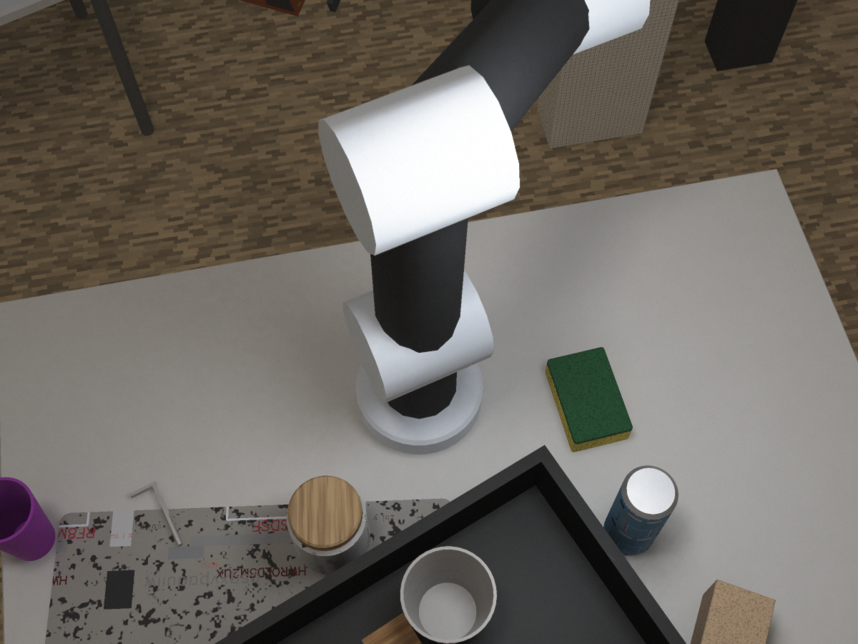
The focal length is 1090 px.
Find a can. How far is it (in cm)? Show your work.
Location: (641, 509)
Edge pixels: (616, 495), (663, 525)
Span in pixels = √((663 − 616)² + (525 − 495)²) = 56 px
True span ≈ 5.1 cm
Distance = focal length × true span ÷ span in pixels = 1090 × 5.1 ÷ 56 = 99.3 cm
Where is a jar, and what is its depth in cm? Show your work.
Location: (327, 524)
Edge pixels: (307, 481), (348, 562)
Span in pixels = √((348 − 307)² + (562 − 481)²) = 91 px
True span ≈ 9.1 cm
Distance = focal length × true span ÷ span in pixels = 1090 × 9.1 ÷ 91 = 109.0 cm
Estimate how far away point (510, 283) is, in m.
1.278
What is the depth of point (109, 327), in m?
1.254
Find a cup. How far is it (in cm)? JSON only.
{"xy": [16, 516], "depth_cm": 112.8}
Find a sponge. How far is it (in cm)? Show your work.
Location: (588, 399)
Edge pixels: (573, 353), (603, 444)
Span in pixels = √((603 − 573)² + (444 − 353)²) = 96 px
True span ≈ 10.5 cm
Distance = focal length × true span ÷ span in pixels = 1090 × 10.5 ÷ 96 = 119.2 cm
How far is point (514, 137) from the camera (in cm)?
232.7
